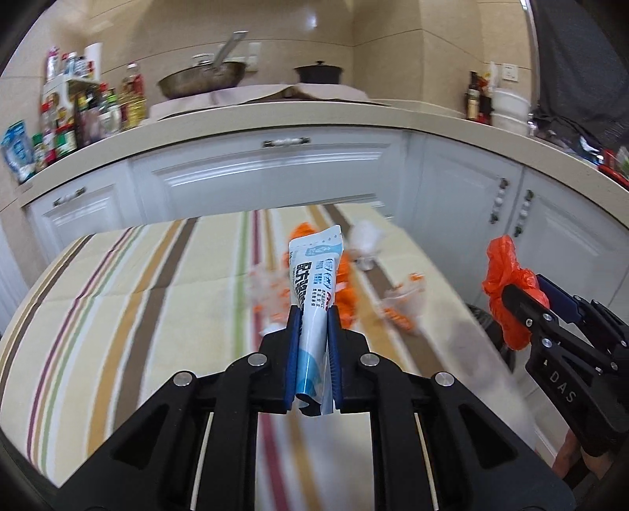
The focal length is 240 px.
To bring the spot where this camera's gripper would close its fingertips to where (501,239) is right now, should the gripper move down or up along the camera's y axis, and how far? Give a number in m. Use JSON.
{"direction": "up", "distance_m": 0.047}

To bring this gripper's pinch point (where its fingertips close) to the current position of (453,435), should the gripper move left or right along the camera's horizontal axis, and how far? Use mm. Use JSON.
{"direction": "right", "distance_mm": 36}

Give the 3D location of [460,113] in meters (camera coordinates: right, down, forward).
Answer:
(0.616, -0.600, 0.768)

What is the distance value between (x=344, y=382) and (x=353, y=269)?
0.253 m

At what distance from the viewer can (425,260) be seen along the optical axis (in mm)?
336

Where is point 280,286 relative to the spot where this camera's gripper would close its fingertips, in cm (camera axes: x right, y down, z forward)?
(-3.5, -0.2, 11.2)

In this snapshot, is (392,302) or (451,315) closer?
(392,302)

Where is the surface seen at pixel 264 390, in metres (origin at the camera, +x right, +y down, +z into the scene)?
(-0.016, 0.042, 0.066)

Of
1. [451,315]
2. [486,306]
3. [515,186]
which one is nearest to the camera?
[451,315]

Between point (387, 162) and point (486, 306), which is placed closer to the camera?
point (486, 306)

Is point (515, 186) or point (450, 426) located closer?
point (450, 426)

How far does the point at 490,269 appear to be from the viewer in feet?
0.534

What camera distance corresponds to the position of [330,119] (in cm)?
55.2

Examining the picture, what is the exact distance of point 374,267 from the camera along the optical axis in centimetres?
32.0

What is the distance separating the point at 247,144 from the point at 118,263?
39.0 cm

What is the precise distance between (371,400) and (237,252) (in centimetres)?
32.4

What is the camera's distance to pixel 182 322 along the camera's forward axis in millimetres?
235

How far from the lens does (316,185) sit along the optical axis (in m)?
0.659

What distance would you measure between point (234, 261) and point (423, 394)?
312mm

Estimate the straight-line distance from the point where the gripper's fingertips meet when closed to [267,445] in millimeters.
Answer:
114

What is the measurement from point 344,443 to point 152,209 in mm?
624

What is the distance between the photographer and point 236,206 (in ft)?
1.964

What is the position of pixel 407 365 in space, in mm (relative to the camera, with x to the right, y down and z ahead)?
(85, 103, 195)

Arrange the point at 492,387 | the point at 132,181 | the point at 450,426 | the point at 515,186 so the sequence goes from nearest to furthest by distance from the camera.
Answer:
the point at 450,426, the point at 492,387, the point at 515,186, the point at 132,181

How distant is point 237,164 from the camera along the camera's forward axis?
543 mm

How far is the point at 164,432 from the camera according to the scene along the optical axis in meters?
0.040

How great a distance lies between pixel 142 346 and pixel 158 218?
1.436 ft
